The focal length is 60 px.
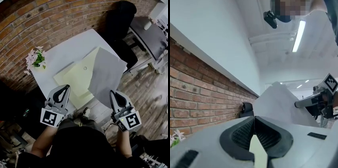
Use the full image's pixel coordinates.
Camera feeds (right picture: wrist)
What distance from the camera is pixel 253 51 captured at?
1.995m

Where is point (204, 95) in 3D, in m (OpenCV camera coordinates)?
(-0.414, 0.093, 0.409)

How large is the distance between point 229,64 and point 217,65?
0.150 metres

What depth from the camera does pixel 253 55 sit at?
1.976m

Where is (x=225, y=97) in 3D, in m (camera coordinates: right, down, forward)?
(-0.344, 0.159, 0.671)

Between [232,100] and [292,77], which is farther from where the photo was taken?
[292,77]

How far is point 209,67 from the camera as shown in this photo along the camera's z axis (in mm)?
480

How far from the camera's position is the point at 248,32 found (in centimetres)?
155.9

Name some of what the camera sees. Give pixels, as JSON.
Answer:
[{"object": "sheet", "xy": [278, 100]}, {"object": "yellow strip", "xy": [259, 159]}]

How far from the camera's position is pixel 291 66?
272.5 centimetres

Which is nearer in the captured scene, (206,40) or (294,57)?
(206,40)

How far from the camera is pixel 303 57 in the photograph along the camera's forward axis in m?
2.531

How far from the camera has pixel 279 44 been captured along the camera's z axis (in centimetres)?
193.4

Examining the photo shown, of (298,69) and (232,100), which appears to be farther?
(298,69)

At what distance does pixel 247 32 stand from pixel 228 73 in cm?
176.6

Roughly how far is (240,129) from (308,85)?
424.6 centimetres

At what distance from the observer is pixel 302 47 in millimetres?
1931

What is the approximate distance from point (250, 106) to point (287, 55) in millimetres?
2877
